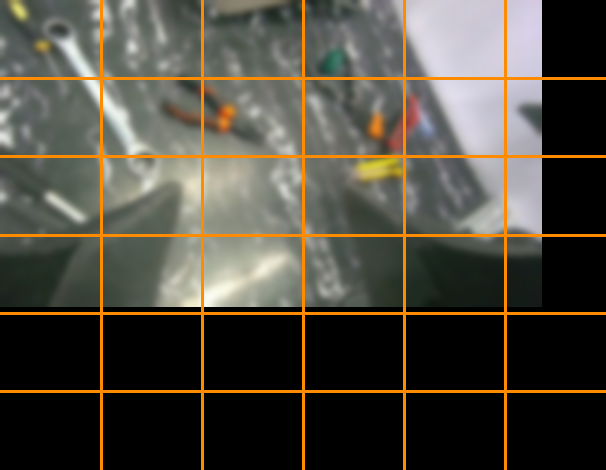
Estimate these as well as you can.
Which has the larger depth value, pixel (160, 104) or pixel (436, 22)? pixel (436, 22)
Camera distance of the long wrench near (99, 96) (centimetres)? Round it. 35
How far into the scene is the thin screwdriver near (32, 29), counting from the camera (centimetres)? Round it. 34
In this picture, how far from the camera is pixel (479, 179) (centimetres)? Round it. 71
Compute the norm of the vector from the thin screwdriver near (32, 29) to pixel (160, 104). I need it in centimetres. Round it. 17
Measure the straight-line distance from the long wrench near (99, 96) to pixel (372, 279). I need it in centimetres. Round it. 37
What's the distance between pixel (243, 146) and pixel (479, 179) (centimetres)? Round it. 66
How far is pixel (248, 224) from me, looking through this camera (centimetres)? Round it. 39
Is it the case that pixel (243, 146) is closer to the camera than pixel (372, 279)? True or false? false
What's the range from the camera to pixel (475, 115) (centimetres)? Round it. 69
